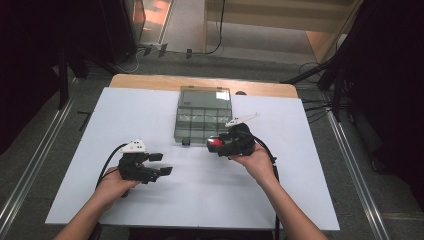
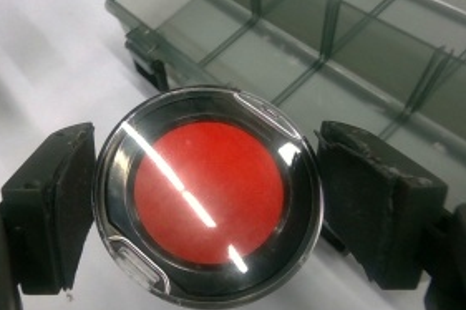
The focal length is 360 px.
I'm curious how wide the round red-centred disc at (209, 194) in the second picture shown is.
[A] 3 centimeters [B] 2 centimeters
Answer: A
